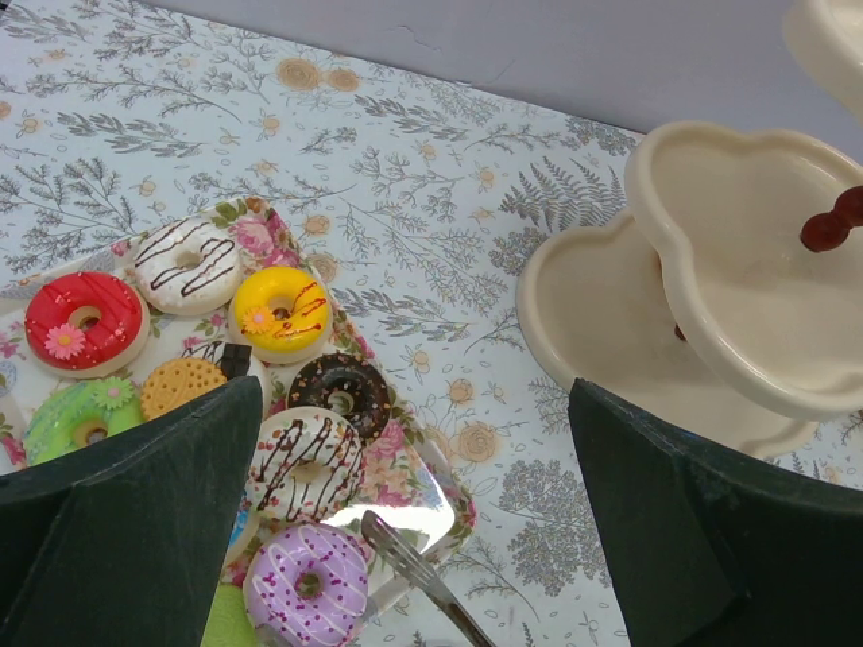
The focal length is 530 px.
Suppose the left side of the image were blacked out. Would the red donut located at [85, 320] be hidden?

yes

Splitting the picture with one vertical line so the purple donut located at [306, 582] and the red donut located at [85, 320] land on different sides, which side gets the red donut located at [85, 320]: right or left?

left

